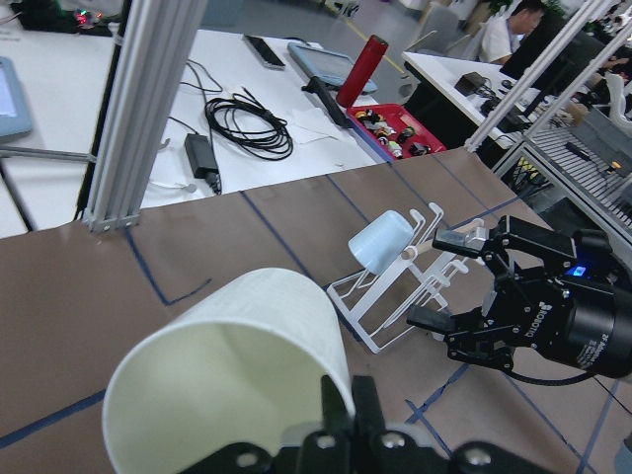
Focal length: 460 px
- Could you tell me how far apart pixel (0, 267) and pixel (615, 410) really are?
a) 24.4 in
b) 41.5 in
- b) 41.5 in
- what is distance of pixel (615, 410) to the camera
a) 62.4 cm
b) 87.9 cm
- b) 87.9 cm
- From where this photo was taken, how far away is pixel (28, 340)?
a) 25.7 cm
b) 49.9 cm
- b) 49.9 cm
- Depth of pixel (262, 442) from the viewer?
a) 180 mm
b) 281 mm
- a) 180 mm
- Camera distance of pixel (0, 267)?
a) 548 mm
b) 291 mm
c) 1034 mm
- a) 548 mm
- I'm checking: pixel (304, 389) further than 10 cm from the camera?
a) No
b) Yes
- b) Yes
